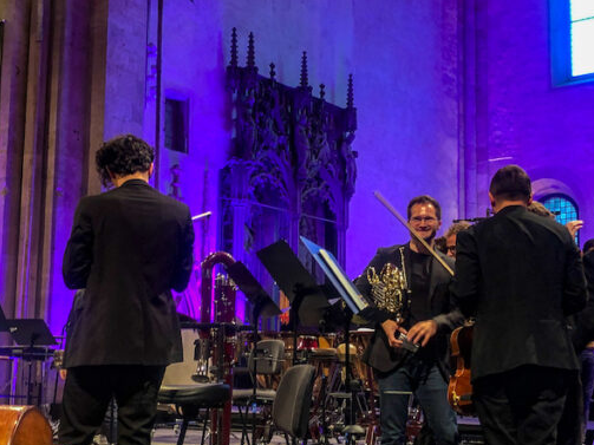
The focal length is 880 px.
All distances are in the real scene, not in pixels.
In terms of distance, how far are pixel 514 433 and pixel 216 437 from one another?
262 cm

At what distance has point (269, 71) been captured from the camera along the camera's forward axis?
46.1ft

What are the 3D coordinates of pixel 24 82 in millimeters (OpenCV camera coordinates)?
(-3358, -1726, 10854)

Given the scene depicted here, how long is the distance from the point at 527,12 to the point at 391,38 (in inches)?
131

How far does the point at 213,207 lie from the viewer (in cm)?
1271

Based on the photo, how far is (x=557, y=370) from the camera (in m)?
4.08

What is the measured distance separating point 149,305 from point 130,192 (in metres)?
0.51

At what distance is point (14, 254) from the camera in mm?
10543

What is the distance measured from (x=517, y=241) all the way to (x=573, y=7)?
15.4 meters

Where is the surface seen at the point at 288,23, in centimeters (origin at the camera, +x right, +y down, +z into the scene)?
(-14, -330, 1479)

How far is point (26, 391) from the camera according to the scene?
34.6 ft

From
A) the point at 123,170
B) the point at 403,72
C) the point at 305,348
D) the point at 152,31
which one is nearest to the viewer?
the point at 123,170

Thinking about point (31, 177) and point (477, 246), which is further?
point (31, 177)

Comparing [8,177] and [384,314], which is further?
[8,177]

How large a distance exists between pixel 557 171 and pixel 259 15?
718 centimetres

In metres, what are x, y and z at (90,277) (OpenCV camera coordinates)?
(-0.92, 0.25, 3.88)

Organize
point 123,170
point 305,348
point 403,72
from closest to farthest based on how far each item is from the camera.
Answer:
point 123,170, point 305,348, point 403,72

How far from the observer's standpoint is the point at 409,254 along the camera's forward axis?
5.06 metres

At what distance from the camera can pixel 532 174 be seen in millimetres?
18105

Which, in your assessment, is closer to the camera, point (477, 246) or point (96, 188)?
point (477, 246)

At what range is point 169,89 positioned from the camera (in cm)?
1240

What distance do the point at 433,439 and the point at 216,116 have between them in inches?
325

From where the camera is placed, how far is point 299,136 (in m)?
14.1
